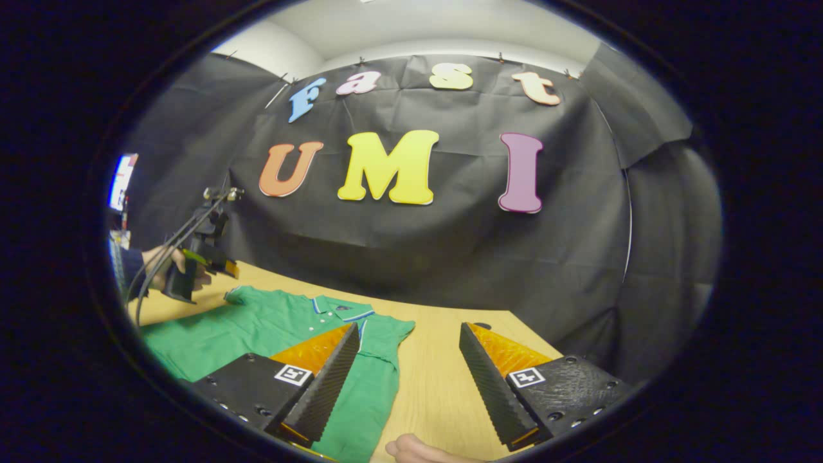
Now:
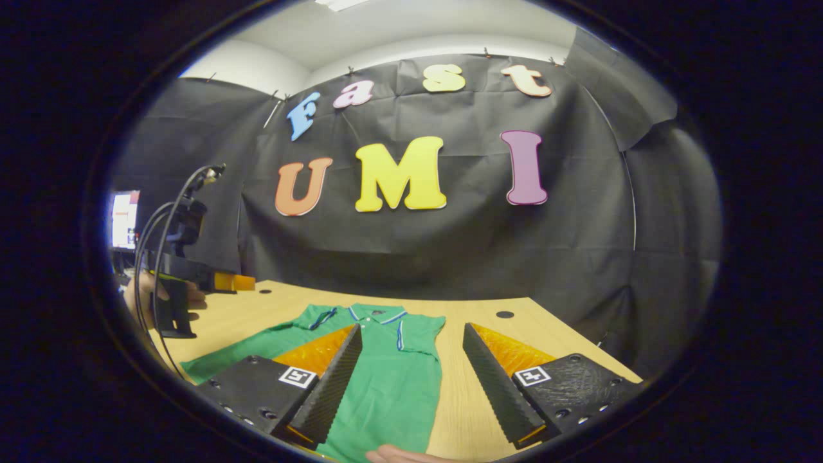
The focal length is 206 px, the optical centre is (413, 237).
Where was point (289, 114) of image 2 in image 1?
[292, 97]
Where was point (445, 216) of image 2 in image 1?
[430, 214]
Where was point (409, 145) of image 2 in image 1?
[403, 136]
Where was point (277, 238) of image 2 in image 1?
[255, 218]
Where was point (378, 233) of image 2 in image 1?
[357, 224]
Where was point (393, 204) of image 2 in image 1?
[377, 195]
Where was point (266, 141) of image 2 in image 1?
[264, 120]
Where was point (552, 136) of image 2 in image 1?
[555, 145]
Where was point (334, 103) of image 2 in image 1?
[337, 89]
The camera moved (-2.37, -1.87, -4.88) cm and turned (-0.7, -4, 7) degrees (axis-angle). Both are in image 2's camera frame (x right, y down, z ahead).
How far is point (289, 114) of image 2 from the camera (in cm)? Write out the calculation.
Same point in image 1: (292, 97)
Lens distortion: too large to triangulate
Depth ≈ 87.4 cm
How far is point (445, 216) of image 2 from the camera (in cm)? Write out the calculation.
Same point in image 1: (430, 214)
Lens distortion: small
With the camera's turn undone = (430, 214) rotated by (0.7, 4, -7) degrees = (441, 208)
Shift in y = 208 − 216 = -8 px, too small to triangulate
Depth ≈ 68.2 cm
